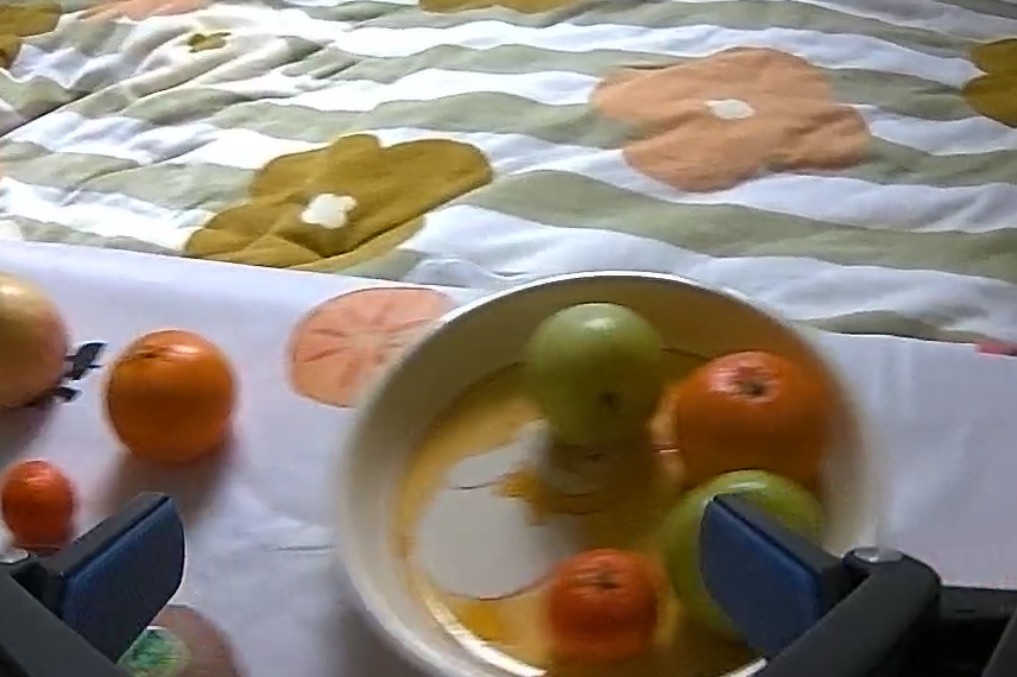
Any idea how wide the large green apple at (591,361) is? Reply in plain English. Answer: Approximately 52 mm.
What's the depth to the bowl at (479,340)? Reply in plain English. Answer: 373 mm from the camera.
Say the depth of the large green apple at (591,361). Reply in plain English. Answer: The large green apple at (591,361) sits about 317 mm away.
